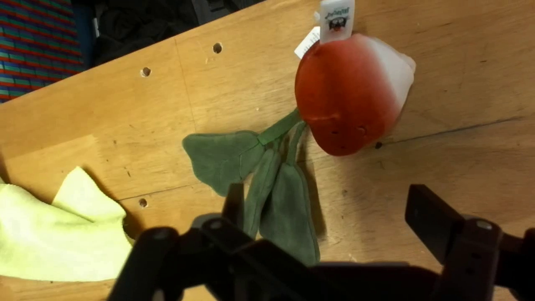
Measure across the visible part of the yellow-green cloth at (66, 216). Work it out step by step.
True size ≈ 11.3 cm
Edges: (66, 176), (66, 281)
Apparent size = 281 - 176 = 105 px
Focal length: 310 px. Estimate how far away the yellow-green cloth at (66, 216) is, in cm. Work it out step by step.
Depth = focal length · true size / apparent size = 310 · 11.3 / 105 = 33.4 cm
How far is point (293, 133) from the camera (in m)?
0.25
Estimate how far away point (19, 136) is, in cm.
36.5
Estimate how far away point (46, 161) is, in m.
0.35
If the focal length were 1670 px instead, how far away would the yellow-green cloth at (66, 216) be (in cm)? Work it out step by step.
Depth = focal length · true size / apparent size = 1670 · 11.3 / 105 = 179.7 cm
